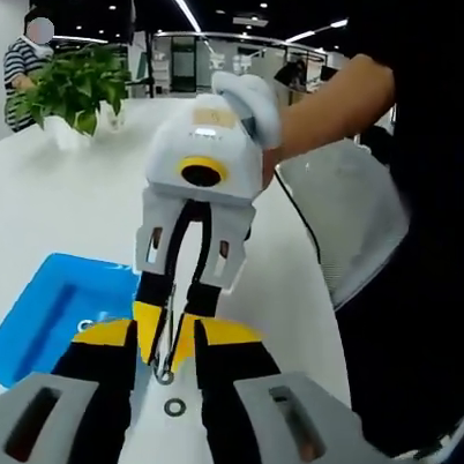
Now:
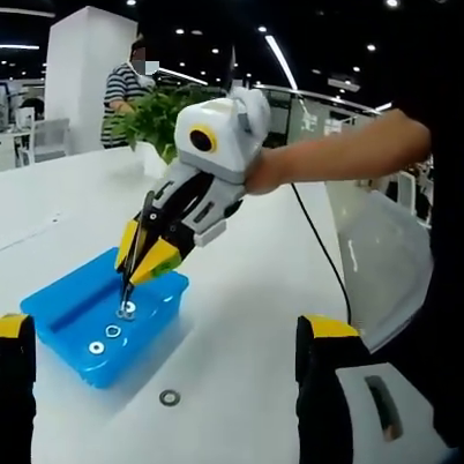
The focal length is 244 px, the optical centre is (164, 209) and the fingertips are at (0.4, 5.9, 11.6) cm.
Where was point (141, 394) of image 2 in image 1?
[143, 412]
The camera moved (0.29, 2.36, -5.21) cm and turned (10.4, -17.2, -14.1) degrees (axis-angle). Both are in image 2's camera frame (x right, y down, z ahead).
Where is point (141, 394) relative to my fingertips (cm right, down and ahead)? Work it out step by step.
Match in image 1: (143, 412)
Lens distortion: too large to triangulate
Estimated depth ≈ 18.7 cm
Right of the camera ≈ -2.2 cm
Down from the camera ≈ 17.9 cm
From the fingertips = (right, down, depth) − fingertips = (-2.2, 17.9, 18.7) − (0.4, 5.9, 11.6) = (-2.6, 12.0, 7.1) cm
Between the fingers? no
